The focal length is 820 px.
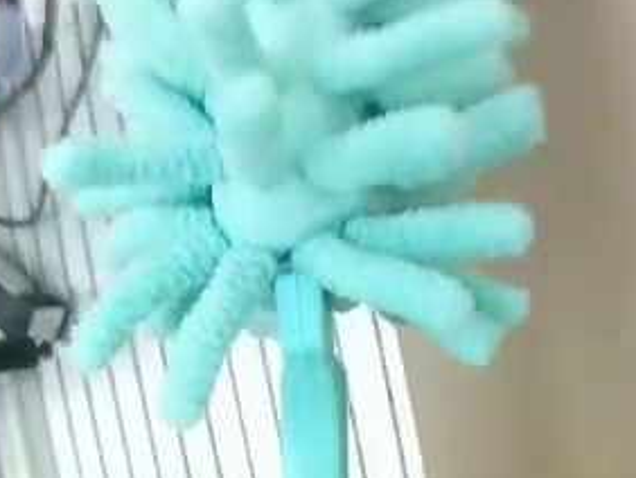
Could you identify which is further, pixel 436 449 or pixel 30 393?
pixel 30 393

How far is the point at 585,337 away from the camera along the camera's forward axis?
31.4 centimetres

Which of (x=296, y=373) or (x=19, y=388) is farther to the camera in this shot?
(x=19, y=388)

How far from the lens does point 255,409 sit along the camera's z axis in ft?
1.848

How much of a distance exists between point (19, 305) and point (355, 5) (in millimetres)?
591

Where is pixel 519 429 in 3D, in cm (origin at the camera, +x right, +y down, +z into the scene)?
(8.5, 7.8, 32.7)

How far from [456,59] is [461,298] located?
33 millimetres

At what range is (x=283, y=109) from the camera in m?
0.106

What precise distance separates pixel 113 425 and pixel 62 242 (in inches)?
6.20

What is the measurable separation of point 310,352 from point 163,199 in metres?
0.032

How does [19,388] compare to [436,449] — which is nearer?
[436,449]

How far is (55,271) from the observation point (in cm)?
66.2

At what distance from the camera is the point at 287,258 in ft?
0.372

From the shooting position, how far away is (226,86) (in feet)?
0.344

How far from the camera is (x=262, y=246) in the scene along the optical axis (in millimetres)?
111

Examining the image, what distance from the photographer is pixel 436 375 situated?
347 millimetres

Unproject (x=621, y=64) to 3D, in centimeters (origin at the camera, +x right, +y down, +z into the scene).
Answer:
(12.0, -7.3, 30.8)

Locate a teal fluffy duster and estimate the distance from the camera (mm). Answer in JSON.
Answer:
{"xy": [296, 77], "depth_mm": 107}
